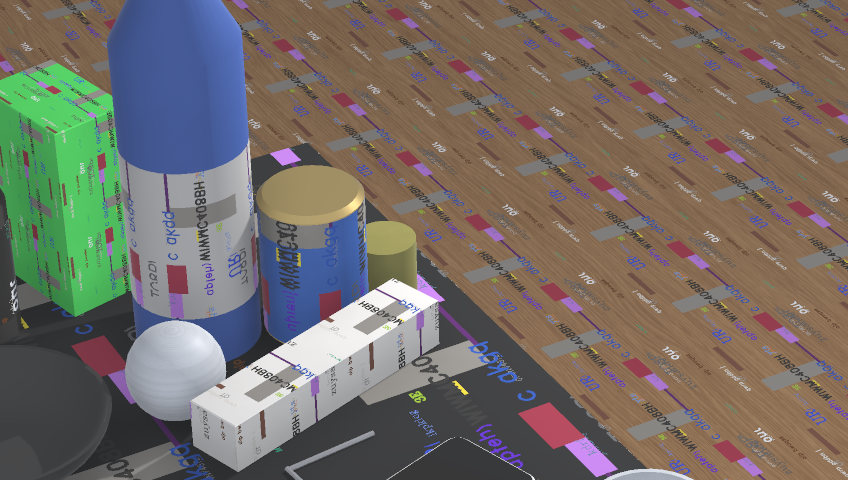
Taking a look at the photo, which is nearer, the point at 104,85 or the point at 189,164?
the point at 189,164

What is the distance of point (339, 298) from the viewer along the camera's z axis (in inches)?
67.93

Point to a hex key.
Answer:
(325,454)

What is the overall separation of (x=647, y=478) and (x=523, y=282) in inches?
55.56

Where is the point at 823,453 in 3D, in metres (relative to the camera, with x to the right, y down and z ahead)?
(0.415, 0.222, 2.622)

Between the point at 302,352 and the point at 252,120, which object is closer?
the point at 302,352

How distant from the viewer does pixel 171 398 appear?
64.74 inches

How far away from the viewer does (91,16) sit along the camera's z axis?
348.1cm

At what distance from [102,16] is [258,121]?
377 mm

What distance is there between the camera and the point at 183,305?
1.706m

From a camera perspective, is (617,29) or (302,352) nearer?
(302,352)

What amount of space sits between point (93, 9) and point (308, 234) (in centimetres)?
187.3

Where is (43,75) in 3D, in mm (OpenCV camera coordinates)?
(-268, -116, 1777)

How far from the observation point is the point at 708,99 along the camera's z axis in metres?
3.251

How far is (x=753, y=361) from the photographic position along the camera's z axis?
2762 millimetres

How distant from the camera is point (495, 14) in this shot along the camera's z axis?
3461 mm

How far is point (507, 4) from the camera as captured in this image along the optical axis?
348.5cm

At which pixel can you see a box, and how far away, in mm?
(314, 374), 1659 mm

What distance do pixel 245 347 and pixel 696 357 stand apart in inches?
43.72
